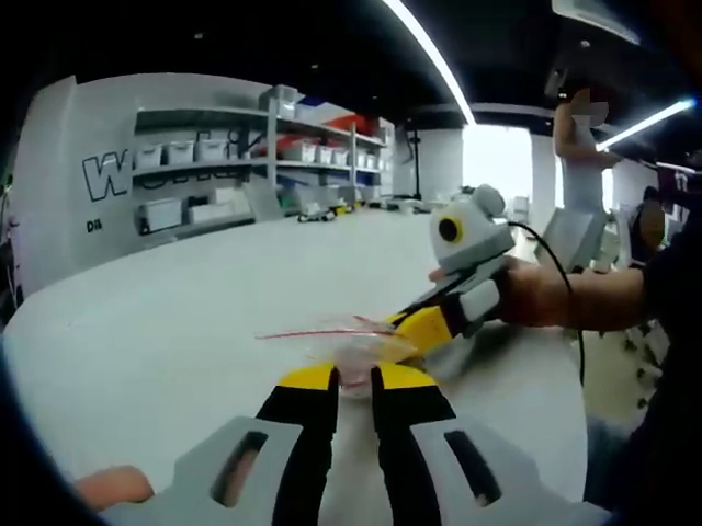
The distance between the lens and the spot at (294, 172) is 289.5 centimetres.
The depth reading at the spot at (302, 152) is 242.2 centimetres.
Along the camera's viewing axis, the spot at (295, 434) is 5.7 centimetres out.
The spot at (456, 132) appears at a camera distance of 442.7 centimetres.
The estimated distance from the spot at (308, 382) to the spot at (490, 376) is 17.1 centimetres.
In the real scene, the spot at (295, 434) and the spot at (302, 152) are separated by 278.4 centimetres, point to point.
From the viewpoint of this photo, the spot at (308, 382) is 8.9 centimetres away.
